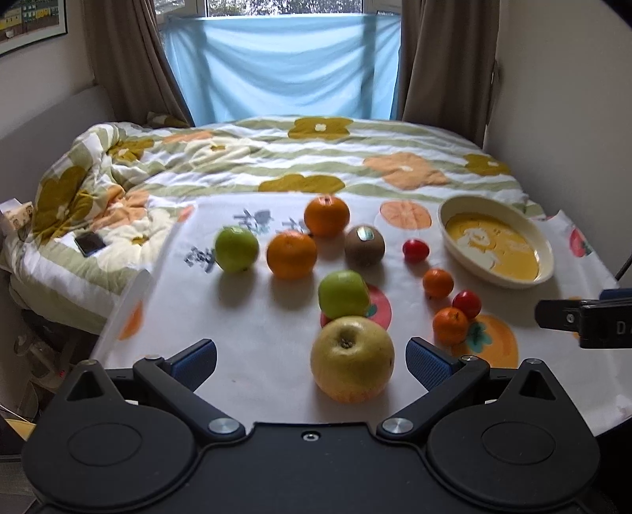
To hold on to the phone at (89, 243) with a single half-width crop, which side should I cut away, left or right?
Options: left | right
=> right
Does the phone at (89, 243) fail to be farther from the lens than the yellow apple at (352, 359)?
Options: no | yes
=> no
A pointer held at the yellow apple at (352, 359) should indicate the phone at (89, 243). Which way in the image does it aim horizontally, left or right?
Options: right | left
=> left
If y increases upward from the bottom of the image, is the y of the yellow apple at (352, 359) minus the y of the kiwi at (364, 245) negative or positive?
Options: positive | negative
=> negative
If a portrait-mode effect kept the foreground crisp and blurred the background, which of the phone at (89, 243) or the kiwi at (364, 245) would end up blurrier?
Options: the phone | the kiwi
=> the phone
